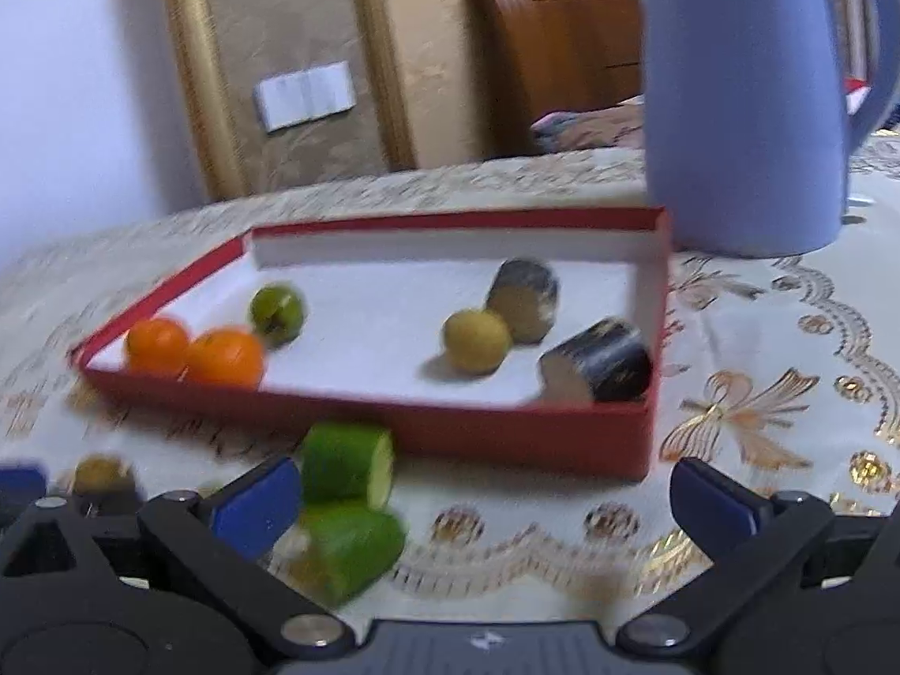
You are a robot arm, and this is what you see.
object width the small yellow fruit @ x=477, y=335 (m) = 0.031
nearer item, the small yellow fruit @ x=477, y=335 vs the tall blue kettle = small yellow fruit
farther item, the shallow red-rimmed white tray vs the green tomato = shallow red-rimmed white tray
